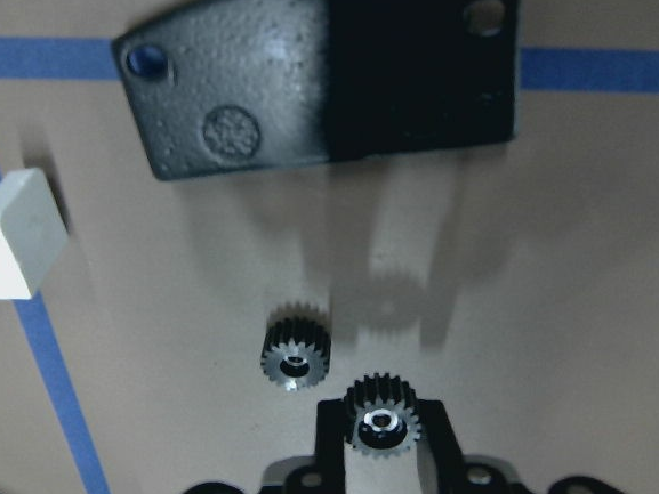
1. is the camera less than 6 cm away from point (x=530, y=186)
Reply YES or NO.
NO
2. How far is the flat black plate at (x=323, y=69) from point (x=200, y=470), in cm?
~16.7 cm
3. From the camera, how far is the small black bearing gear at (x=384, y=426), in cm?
~14.8 cm
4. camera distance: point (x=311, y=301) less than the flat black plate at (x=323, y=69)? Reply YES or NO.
NO
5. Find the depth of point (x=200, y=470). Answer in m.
~0.212 m
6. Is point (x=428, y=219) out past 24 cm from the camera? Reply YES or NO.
NO
